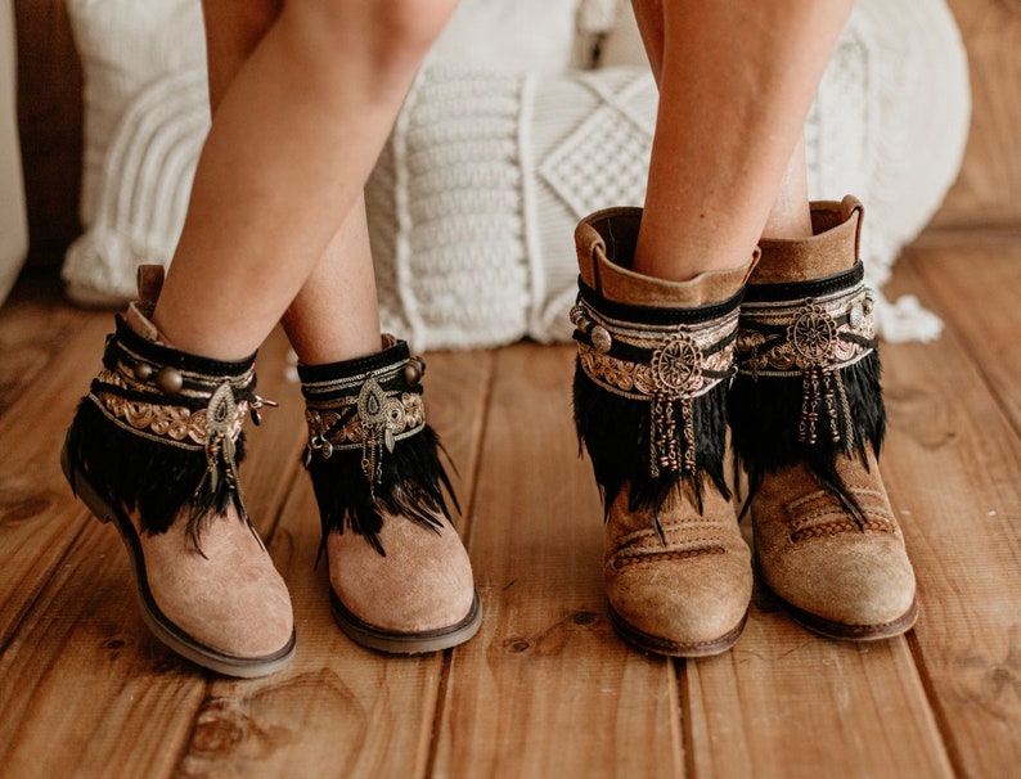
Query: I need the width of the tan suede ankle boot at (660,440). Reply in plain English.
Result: Somewhere near 94 mm.
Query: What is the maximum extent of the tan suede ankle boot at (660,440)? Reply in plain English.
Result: I'd put the tan suede ankle boot at (660,440) at 303 mm.
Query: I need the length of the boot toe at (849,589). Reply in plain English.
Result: Around 100 mm long.
